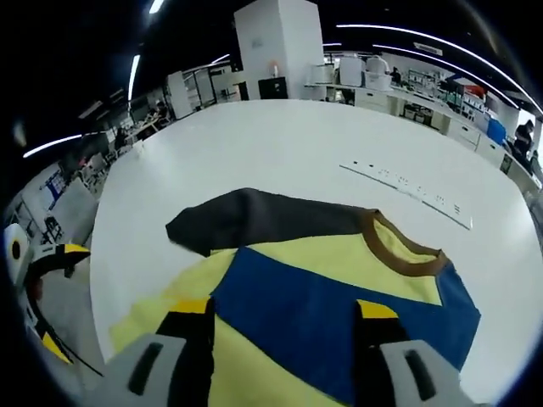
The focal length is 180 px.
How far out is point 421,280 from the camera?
5.89 inches

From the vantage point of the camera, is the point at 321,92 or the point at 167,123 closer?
the point at 321,92

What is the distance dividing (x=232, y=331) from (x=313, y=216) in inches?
6.82

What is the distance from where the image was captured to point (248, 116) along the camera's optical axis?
0.73 metres

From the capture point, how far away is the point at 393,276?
0.533 feet

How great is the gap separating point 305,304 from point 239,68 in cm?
344.5

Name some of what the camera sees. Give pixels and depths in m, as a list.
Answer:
- blue sleeve (313, 314): 0.151 m
- brown collar (408, 255): 0.175 m

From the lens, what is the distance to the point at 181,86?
3952 mm

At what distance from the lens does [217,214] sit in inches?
10.13

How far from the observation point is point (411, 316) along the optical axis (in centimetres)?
12.6

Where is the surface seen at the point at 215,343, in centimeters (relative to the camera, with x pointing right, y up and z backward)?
(-6.4, -12.6, -13.9)

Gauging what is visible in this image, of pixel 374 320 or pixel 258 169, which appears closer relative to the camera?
pixel 374 320

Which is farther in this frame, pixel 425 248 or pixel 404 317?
pixel 425 248

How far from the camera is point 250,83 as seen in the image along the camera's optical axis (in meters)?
2.35

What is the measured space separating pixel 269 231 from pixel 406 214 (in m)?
0.21

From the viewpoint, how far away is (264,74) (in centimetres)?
207.3

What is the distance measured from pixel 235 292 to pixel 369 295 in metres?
0.14

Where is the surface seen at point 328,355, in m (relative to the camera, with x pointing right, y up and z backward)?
(0.043, -0.122, -0.120)
